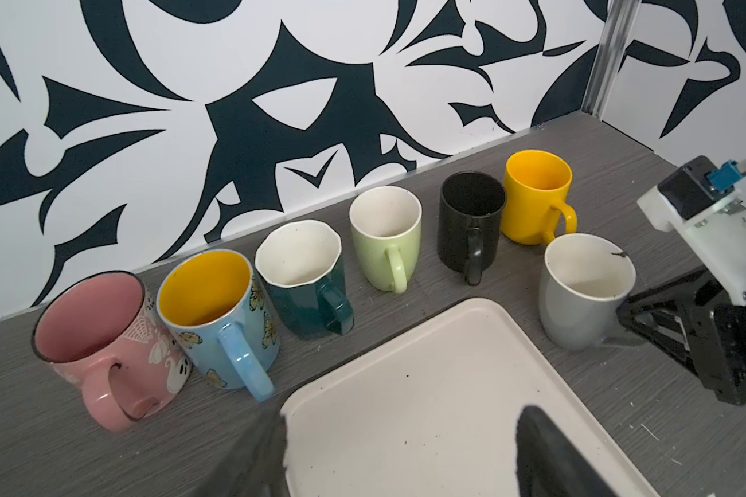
The black mug @ (472,194) lies roughly 17 inches from the fingertips.
